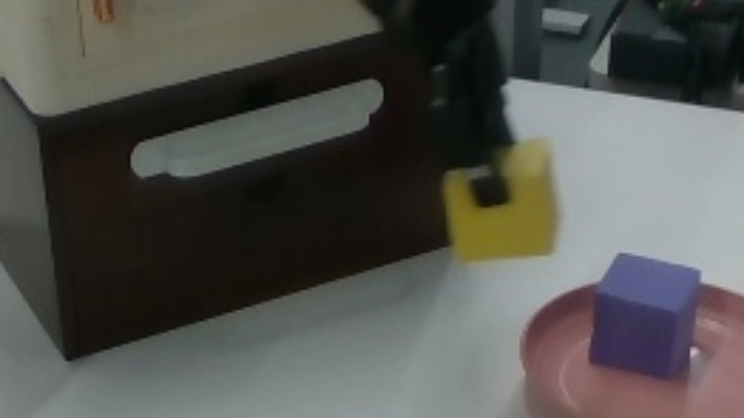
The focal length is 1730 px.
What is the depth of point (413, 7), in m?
1.062
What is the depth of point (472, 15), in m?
1.065
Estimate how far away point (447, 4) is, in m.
1.058
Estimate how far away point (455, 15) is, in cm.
106.1
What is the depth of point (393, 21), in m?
1.078
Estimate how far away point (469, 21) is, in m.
1.065
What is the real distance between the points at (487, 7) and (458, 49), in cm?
3.1
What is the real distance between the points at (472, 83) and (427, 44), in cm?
4.6
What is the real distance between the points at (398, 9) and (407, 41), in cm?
2.2
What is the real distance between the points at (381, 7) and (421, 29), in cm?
3.0
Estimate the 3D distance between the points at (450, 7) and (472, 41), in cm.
6.0
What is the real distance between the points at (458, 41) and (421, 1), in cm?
4.3
